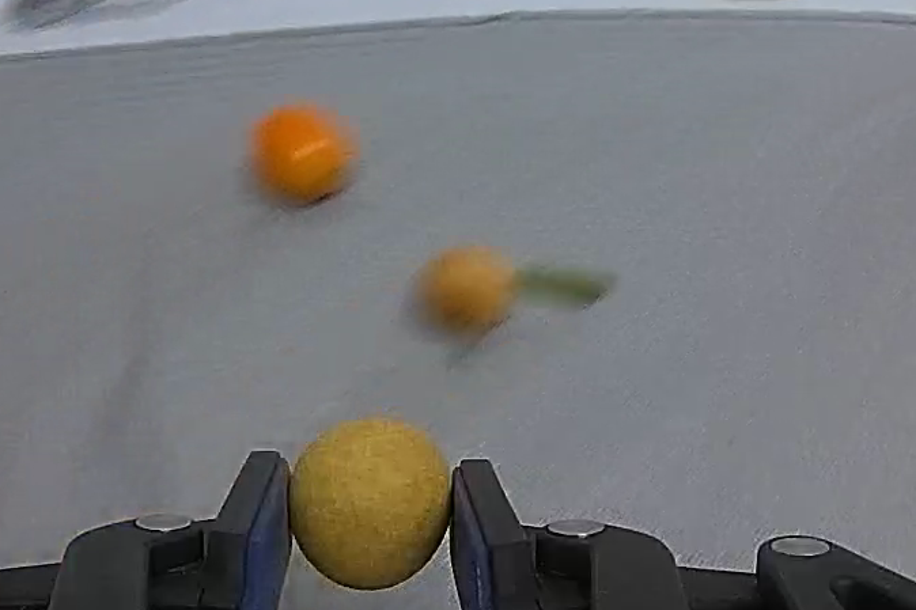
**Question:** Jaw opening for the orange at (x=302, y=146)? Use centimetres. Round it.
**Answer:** It measures about 4 centimetres.

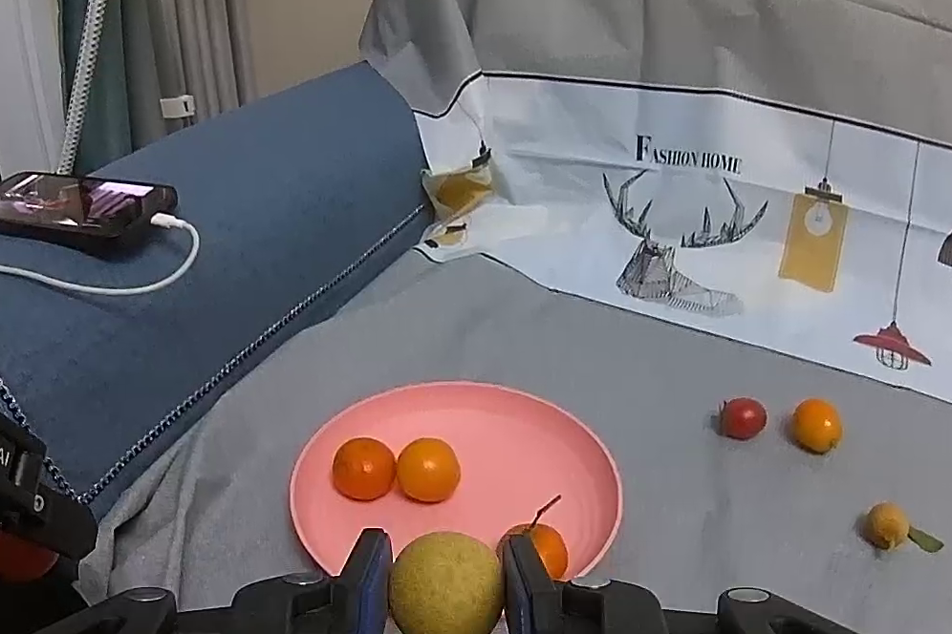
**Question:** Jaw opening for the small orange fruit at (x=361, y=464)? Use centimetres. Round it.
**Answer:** It measures about 4 centimetres.

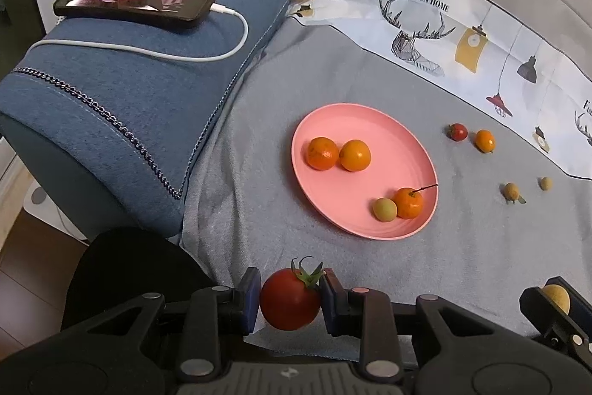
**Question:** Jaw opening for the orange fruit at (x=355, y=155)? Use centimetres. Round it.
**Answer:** It measures about 4 centimetres.

